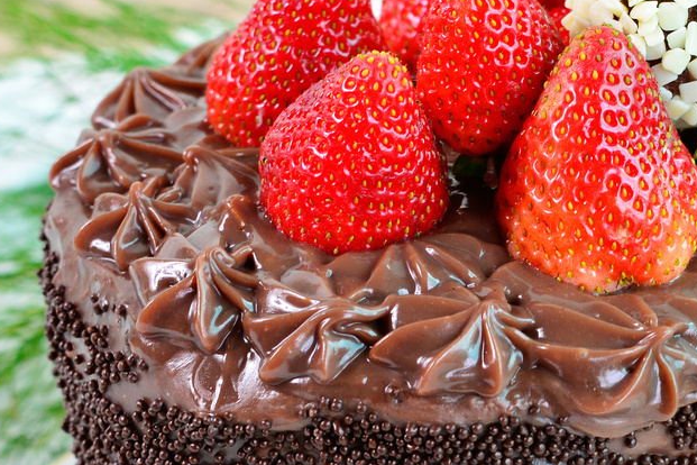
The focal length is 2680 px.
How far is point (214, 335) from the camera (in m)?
0.44
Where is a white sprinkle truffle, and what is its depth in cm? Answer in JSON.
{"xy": [681, 14], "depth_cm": 45.9}
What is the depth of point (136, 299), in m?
0.45
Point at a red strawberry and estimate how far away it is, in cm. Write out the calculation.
Position in the image: (603, 175)
Endpoints: (588, 29), (613, 288)
Size in pixels = sqrt((613 - 588)^2 + (288 - 29)^2) = 260 px
Real size: about 4.3 cm
Depth = focal length * real size / size in pixels = 2680 * 4.3 / 260 = 44.3 cm
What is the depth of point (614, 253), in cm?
44.3
